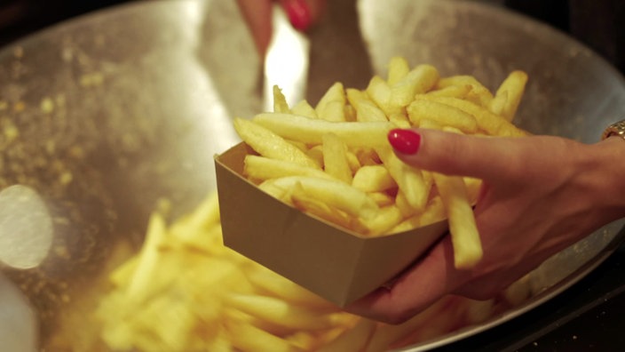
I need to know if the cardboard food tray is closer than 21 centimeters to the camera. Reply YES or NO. NO.
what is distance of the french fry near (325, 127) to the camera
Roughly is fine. 45 centimeters.
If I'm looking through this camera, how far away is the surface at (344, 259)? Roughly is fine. 42 centimeters.
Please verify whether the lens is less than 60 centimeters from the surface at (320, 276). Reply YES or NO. YES.
